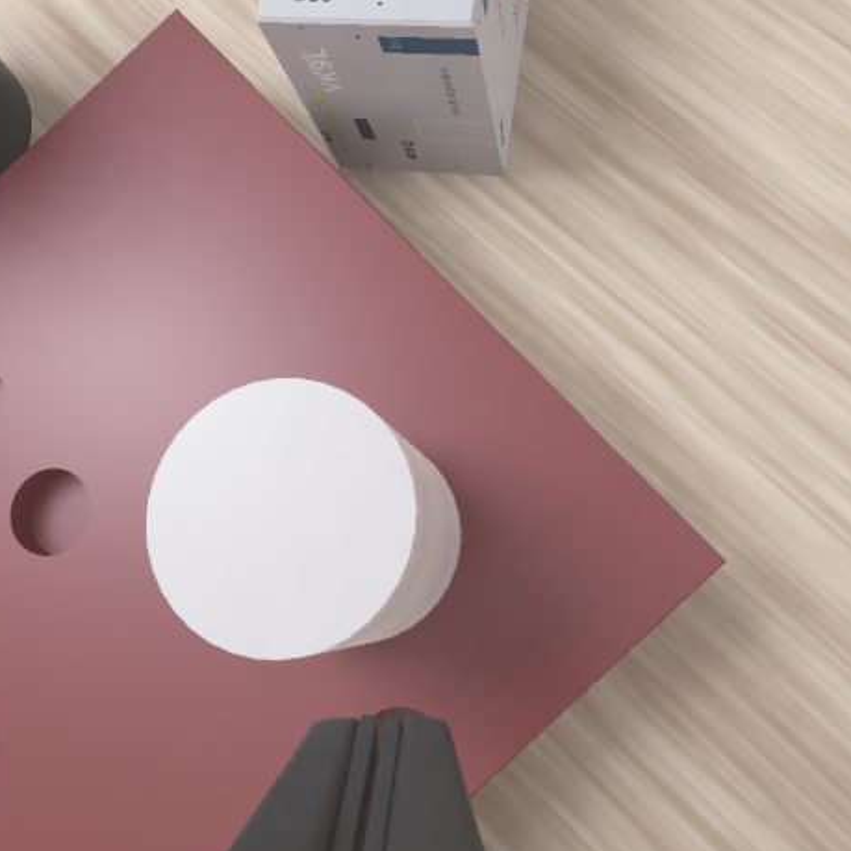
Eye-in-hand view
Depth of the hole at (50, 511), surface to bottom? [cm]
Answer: 0.7
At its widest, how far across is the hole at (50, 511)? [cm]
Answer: 2.1
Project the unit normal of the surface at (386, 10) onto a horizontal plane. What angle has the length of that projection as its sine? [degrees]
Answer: 2
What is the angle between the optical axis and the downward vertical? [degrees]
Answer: 17
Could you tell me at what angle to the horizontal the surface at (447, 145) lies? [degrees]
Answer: 90
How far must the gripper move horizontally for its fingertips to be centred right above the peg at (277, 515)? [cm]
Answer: 3.9
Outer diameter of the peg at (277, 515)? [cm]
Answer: 4.7
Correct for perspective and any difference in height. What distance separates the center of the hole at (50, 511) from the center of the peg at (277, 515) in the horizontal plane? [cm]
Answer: 7.6
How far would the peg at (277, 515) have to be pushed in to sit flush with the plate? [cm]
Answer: 4.6
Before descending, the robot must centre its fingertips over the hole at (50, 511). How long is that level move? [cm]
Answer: 10.8
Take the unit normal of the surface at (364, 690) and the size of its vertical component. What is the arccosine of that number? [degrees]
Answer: 0
